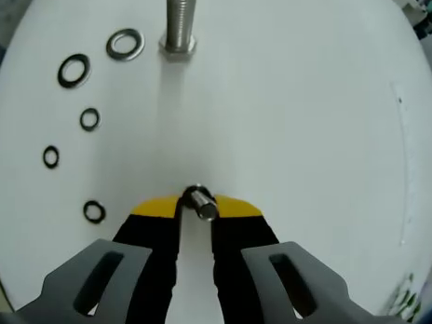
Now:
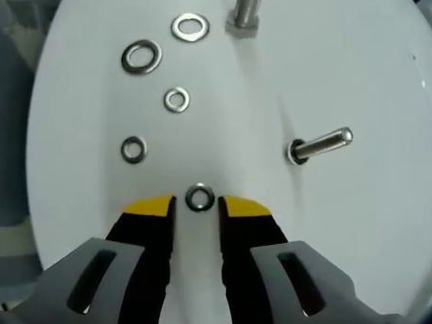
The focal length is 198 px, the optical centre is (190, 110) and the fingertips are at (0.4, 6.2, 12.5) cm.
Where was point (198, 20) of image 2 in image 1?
[136, 36]
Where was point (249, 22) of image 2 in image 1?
[181, 46]
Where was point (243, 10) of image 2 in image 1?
[174, 34]
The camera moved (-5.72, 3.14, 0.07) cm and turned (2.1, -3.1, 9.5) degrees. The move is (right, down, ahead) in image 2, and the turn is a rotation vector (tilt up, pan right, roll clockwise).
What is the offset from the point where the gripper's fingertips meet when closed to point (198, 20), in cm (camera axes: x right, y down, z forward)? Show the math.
In image 1: (136, 36)
Lens distortion: too large to triangulate
Depth by eye ≈ 17.2 cm
Right of the camera ≈ 0.8 cm
Down from the camera ≈ -8.5 cm
Offset = (right, down, depth) - fingertips = (0.8, -8.5, 17.2) - (0.4, 6.2, 12.5) = (0.4, -14.7, 4.7) cm
Between the fingers? no
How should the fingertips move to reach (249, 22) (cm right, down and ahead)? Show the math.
In image 1: (181, 46)
Lens distortion: too large to triangulate
Depth by eye ≈ 15.3 cm
Right of the camera ≈ 5.1 cm
Down from the camera ≈ -7.6 cm
Offset = (right, down, depth) - fingertips = (5.1, -7.6, 15.3) - (0.4, 6.2, 12.5) = (4.7, -13.8, 2.8) cm
Between the fingers? no
